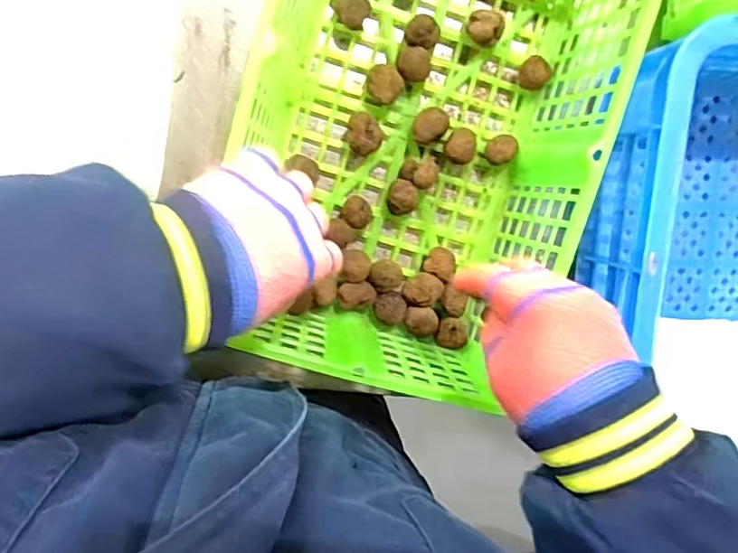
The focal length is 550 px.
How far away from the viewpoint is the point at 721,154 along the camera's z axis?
1.425ft

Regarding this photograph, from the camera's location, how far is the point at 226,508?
15.3cm

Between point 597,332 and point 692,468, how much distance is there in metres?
0.07

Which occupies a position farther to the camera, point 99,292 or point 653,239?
point 653,239

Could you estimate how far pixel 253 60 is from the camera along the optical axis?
0.978 ft

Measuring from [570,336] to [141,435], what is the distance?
19.3 cm

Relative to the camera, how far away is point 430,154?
414mm

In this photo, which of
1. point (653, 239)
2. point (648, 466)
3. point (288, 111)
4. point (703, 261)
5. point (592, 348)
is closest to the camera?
point (648, 466)

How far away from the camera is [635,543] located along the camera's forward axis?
21.9 centimetres

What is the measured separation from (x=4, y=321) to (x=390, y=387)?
214 mm

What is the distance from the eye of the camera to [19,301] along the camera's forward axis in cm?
17.9

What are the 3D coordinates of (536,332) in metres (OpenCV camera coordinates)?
(0.081, 0.027, 0.265)

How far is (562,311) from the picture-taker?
0.862 ft

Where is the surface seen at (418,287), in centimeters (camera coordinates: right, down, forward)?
(3.6, 0.8, 40.4)

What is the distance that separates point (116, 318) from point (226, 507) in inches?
3.25

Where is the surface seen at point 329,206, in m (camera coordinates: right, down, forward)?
(-0.030, -0.053, 0.410)

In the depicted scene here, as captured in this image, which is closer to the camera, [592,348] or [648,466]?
[648,466]

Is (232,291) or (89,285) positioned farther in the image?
(232,291)

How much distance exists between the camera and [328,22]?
39.2 centimetres

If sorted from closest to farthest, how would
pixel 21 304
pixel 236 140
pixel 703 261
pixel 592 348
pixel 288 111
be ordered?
pixel 21 304
pixel 592 348
pixel 236 140
pixel 288 111
pixel 703 261

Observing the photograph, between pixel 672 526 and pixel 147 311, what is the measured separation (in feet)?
0.72

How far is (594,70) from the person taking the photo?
356 mm

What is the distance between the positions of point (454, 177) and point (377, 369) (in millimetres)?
167
